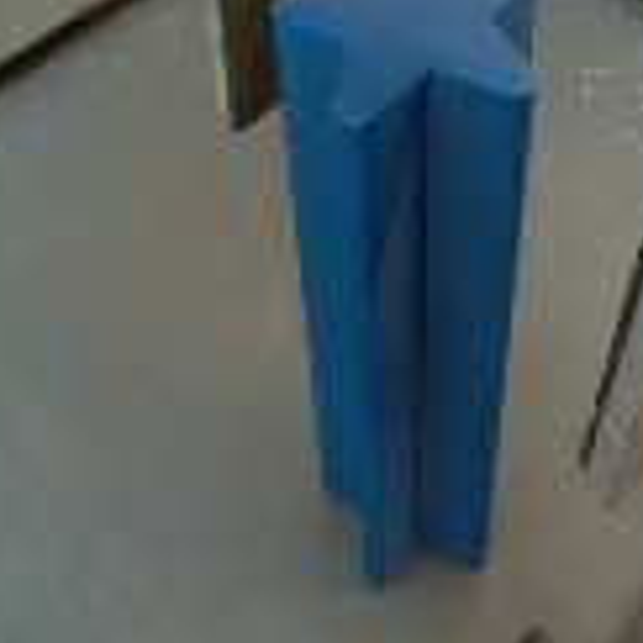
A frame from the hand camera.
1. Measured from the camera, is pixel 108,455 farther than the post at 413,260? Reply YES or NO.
YES.
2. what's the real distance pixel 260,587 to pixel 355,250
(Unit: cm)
8.5
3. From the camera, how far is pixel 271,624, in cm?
18.7
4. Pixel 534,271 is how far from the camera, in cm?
23.9
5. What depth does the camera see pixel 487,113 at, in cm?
12.1
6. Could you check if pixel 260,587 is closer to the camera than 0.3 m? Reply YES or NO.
YES.
